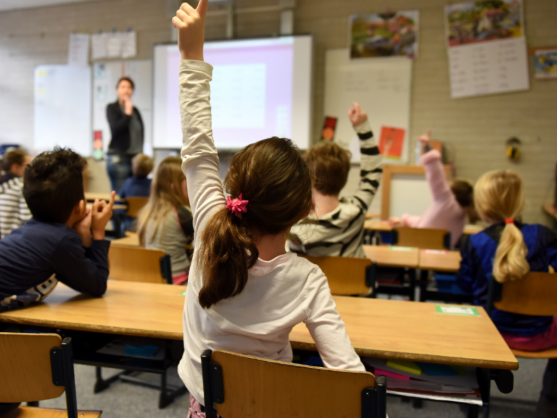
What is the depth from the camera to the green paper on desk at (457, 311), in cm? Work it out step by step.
Edges: (435, 308), (477, 311)
Physical size across the view ≈ 12.0 cm
Apparent size = √((477 − 435)² + (311 − 308)²) = 42 px
Focal length ≈ 500 px
Distance from the camera = focal length × physical size ÷ apparent size = 500 × 12.0 ÷ 42 = 142.9 cm
